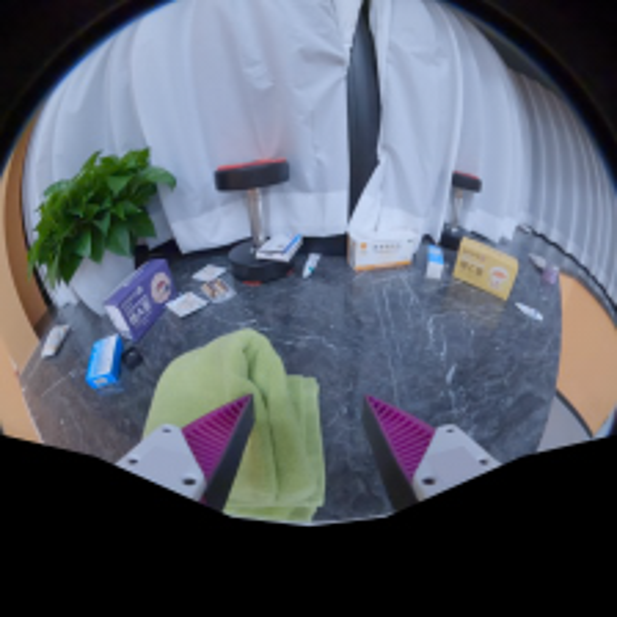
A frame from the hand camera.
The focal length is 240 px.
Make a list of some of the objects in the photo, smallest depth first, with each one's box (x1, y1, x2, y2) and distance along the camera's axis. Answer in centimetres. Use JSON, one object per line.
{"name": "green towel", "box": [143, 331, 325, 521], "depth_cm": 18.3}
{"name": "purple box", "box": [105, 259, 176, 342], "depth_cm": 39.9}
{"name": "black round stool", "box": [215, 160, 292, 284], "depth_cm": 40.2}
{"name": "yellow box", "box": [454, 237, 518, 300], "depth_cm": 46.6}
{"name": "white card", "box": [165, 292, 207, 317], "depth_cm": 47.5}
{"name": "white blue small box", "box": [427, 245, 443, 278], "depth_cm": 54.9}
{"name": "white orange box", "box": [347, 231, 419, 273], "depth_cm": 54.9}
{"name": "white card", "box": [193, 264, 226, 281], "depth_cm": 58.9}
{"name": "black round stool", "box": [441, 171, 482, 251], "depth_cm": 68.5}

